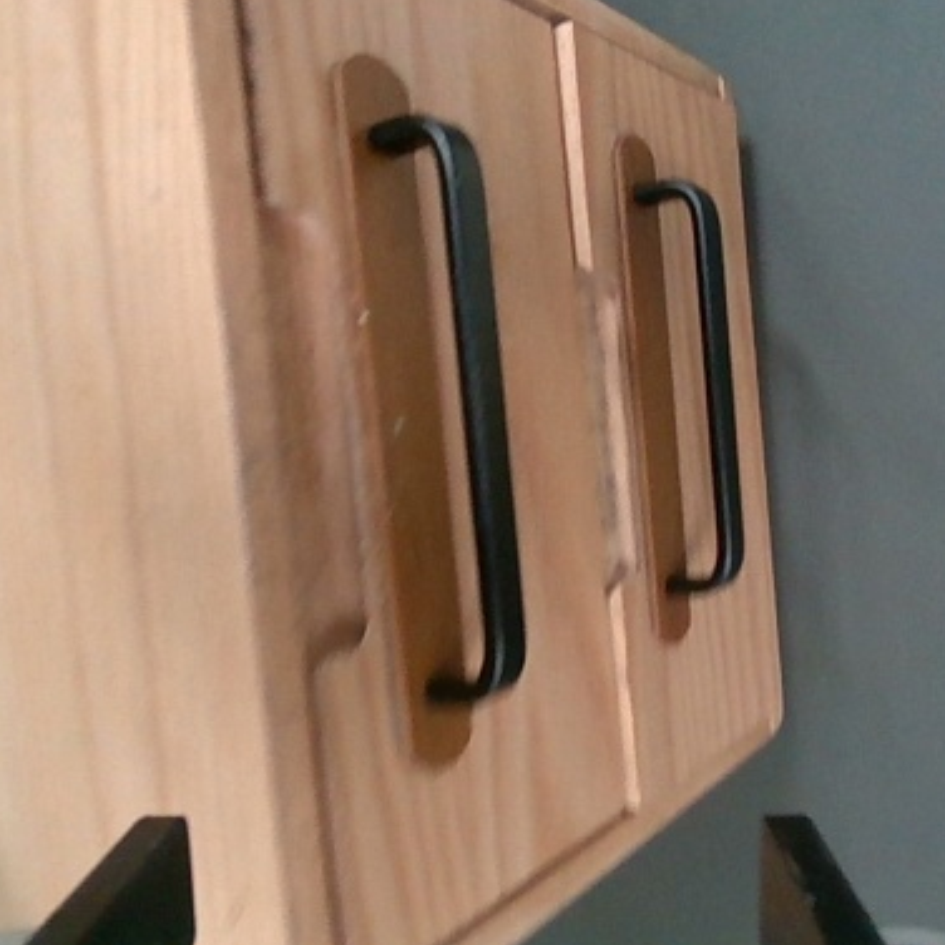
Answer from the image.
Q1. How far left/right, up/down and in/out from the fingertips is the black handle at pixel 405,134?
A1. Left by 2.3 centimeters / up by 13.7 centimeters / forward by 12.0 centimeters.

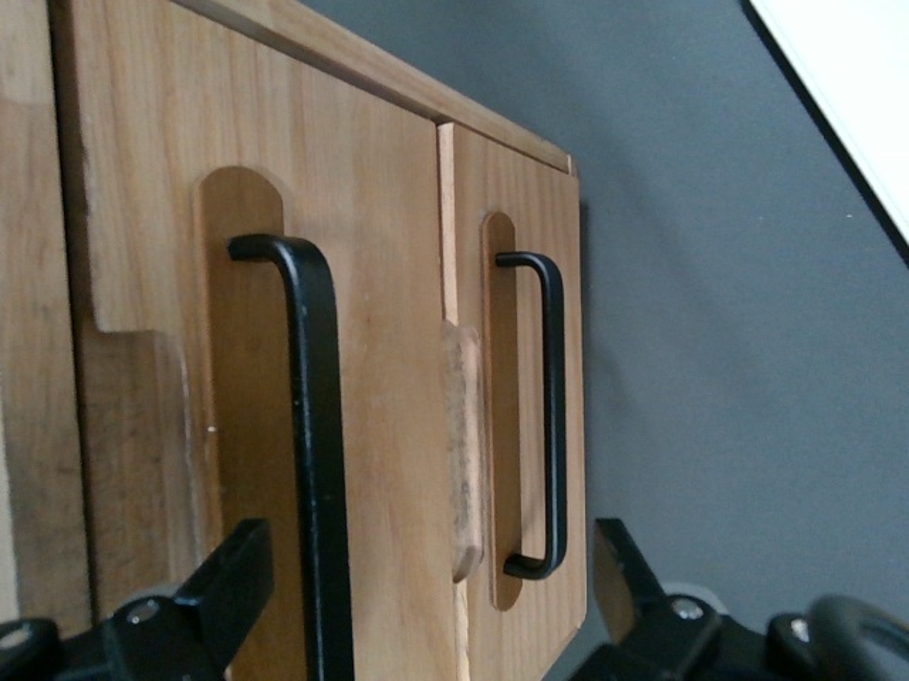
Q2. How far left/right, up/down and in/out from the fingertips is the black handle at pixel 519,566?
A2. Right by 3.9 centimeters / down by 7.8 centimeters / forward by 11.7 centimeters.

